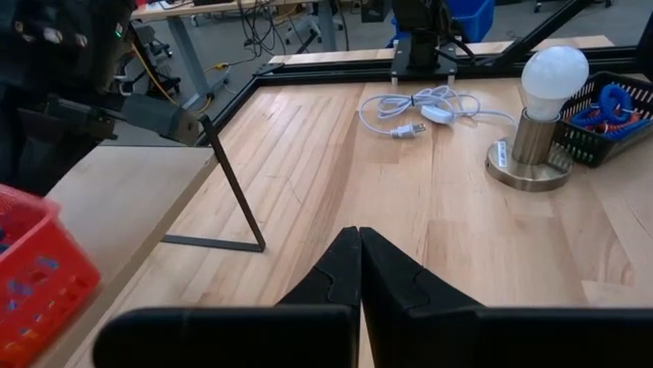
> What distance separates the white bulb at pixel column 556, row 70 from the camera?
13.1in
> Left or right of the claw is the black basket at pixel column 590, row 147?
right
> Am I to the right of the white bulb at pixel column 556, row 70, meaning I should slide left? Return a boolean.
false
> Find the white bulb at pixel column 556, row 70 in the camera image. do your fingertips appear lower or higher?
lower
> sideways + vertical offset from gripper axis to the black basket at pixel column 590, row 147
12.0in right and 1.4in down
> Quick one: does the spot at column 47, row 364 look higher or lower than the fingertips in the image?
lower
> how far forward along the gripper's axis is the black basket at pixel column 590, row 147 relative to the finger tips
11.6in
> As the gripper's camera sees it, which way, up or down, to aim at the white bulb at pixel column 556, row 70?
up
